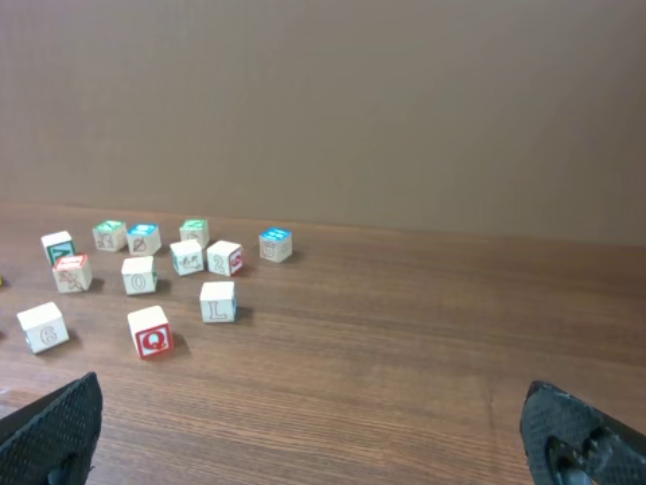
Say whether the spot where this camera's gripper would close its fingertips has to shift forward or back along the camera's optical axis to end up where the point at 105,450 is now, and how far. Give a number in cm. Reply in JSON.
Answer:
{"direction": "forward", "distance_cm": 19.3}

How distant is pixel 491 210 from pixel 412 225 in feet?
0.367

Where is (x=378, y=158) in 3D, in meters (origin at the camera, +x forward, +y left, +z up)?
(0.613, -0.078, 0.118)

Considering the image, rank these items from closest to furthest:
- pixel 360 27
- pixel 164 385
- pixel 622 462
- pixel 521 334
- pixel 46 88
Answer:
pixel 622 462
pixel 164 385
pixel 521 334
pixel 360 27
pixel 46 88

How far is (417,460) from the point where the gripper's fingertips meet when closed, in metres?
0.232

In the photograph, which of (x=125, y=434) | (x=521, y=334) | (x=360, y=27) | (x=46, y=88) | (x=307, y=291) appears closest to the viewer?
(x=125, y=434)

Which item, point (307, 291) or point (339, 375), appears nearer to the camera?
point (339, 375)

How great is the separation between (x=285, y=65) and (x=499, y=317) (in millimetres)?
407

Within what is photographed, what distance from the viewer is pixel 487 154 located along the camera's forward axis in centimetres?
58.9

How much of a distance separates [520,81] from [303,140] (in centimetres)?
28.8

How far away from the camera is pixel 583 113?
552 millimetres

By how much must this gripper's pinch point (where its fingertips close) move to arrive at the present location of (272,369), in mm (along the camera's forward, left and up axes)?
(270, 40, -72)

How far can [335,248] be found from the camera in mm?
583

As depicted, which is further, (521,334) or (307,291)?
(307,291)

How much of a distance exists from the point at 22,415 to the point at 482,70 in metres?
0.588

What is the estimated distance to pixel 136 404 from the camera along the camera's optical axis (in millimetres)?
325

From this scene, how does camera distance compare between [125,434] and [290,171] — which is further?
[290,171]

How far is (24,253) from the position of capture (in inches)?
21.03

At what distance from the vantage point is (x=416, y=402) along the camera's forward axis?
33.7 cm

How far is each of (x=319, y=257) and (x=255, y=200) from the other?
17.1 cm

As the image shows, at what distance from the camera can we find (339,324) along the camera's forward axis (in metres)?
0.427

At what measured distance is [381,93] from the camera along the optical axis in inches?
22.65

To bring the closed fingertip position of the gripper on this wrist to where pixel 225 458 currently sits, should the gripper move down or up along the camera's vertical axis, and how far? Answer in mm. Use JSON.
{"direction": "down", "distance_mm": 108}

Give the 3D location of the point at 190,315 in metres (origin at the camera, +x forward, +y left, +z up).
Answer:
(0.431, 0.132, -0.073)

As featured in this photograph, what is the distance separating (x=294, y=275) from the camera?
51.2cm

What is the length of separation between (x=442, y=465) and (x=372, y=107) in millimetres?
442

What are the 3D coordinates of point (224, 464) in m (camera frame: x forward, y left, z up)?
(0.282, 0.065, -0.144)
